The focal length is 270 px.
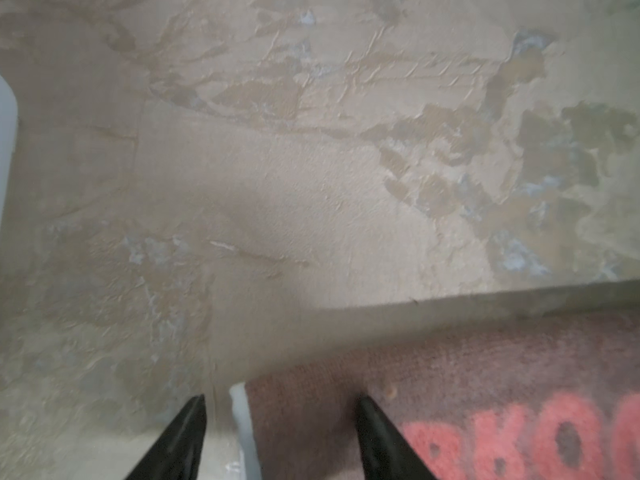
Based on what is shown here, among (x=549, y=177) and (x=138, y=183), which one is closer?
(x=138, y=183)

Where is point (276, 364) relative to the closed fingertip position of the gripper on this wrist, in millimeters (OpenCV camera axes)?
(-4, 1, 19)

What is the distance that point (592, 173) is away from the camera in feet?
0.47

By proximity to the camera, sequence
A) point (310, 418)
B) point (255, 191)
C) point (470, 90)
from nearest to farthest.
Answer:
point (310, 418)
point (255, 191)
point (470, 90)

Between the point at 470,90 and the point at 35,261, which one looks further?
the point at 470,90

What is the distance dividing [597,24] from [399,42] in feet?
0.33

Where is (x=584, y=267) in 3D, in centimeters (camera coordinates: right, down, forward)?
(11.6, 1.1, 13.9)

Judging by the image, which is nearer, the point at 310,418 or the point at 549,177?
the point at 310,418

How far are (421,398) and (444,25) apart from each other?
0.526 feet

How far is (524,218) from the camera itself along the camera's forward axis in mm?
137

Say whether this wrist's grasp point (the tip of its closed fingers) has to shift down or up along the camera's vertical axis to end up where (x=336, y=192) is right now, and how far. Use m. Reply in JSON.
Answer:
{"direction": "up", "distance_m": 0.069}

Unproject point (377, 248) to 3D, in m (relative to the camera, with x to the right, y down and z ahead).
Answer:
(0.024, 0.003, 0.125)

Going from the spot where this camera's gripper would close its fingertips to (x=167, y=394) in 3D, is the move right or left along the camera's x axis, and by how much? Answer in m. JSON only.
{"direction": "left", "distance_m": 0.049}

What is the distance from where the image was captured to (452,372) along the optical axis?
10.7 cm

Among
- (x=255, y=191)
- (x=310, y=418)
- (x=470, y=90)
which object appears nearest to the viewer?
(x=310, y=418)

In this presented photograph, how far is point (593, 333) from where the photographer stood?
0.393 feet

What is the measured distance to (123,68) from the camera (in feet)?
0.38

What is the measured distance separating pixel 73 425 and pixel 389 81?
0.20 metres

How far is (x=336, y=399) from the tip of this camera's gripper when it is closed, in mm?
20

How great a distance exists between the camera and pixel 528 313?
133 mm

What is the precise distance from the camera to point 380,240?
126 millimetres

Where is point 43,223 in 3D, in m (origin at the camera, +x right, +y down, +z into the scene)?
(-0.122, -0.007, 0.102)

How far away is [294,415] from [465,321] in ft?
0.27

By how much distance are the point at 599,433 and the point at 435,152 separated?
11.6 cm

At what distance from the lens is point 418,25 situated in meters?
0.14

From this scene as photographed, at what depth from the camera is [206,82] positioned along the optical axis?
0.394 feet

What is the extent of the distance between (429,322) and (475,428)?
36mm
